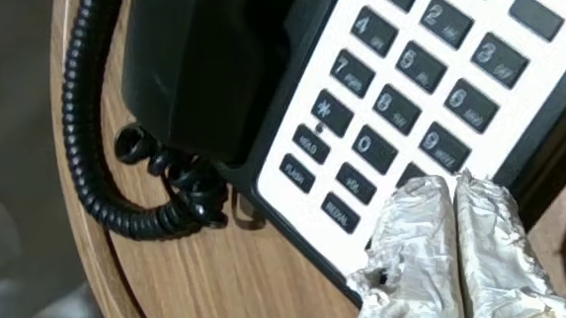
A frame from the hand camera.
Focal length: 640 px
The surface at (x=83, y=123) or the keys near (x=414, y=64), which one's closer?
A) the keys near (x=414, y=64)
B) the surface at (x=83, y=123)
A
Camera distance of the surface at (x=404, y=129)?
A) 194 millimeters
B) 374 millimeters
A
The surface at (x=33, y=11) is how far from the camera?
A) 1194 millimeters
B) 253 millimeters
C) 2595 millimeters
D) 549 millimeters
D
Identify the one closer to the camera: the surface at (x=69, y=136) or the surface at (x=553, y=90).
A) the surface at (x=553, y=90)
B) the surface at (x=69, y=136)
A
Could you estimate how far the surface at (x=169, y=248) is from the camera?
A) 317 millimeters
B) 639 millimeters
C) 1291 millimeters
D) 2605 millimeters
A
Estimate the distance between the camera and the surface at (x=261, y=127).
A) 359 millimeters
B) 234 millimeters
B
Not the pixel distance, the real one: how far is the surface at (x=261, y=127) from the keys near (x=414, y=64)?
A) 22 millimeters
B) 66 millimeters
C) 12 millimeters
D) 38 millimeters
B
